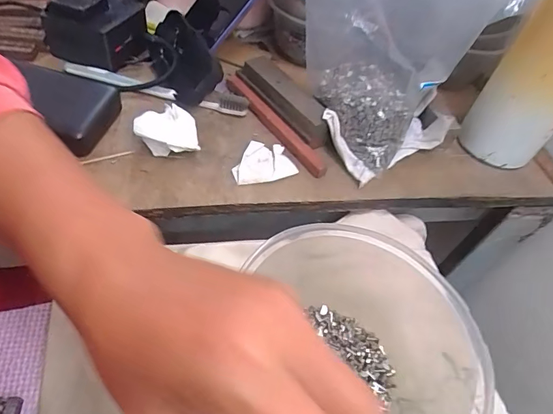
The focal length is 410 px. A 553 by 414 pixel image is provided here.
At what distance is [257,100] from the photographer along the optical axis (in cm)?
39.7

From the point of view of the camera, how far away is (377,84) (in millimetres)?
407

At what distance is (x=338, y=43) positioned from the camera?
0.40 meters

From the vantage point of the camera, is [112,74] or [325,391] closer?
[325,391]

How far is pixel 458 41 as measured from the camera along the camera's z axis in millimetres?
362

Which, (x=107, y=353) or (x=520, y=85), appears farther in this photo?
(x=520, y=85)

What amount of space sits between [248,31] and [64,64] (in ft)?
0.69

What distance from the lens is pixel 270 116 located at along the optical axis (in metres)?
0.39

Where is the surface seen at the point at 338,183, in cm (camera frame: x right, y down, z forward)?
(5.3, -2.0, 35.6)

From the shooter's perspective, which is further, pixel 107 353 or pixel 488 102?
pixel 488 102

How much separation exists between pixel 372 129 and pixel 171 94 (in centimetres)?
19.1

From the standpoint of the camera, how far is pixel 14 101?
21.3cm

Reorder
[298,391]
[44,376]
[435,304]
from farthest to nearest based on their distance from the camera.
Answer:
[435,304], [44,376], [298,391]

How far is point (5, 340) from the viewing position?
0.834 ft

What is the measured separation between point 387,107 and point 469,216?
0.17m

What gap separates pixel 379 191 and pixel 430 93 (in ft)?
0.39

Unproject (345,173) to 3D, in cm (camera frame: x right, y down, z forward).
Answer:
(6.0, -3.0, 36.5)

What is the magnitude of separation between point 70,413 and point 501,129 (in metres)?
0.40

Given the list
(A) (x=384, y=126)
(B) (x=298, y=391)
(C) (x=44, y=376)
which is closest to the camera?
(B) (x=298, y=391)

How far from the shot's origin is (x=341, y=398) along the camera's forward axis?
0.394ft

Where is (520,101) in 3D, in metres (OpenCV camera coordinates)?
(0.208, -0.091, 0.366)

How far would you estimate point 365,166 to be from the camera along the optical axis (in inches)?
14.53

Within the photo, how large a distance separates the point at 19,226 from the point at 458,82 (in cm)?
45.4
